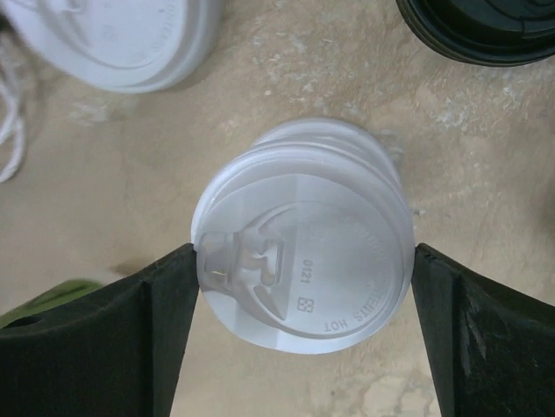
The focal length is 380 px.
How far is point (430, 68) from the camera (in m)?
0.178
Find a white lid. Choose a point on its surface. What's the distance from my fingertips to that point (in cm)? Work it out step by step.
Where the fingertips would meet: pixel (305, 251), depth ≈ 15.0 cm
White lid: pixel (131, 43), depth ≈ 16.7 cm
Forward = object depth - fingertip depth = 16.7 - 15.0 = 1.7 cm
Right of the fingertips ≈ -7.7 cm
Down from the fingertips ≈ -9.0 cm
Straight-line distance = √(forward² + right² + down²) = √(1.7² + (-7.7)² + (-9.0)²) = 12.0 cm
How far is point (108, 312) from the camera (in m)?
0.082
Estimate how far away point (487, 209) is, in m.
0.200
